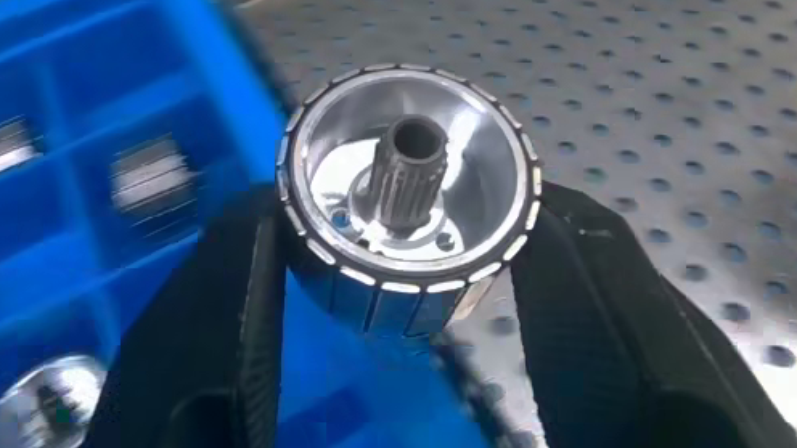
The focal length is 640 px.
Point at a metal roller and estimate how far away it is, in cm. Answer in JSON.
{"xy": [408, 201], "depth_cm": 9.0}
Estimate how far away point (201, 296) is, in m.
0.073
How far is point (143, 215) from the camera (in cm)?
19.4
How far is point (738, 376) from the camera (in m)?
0.064
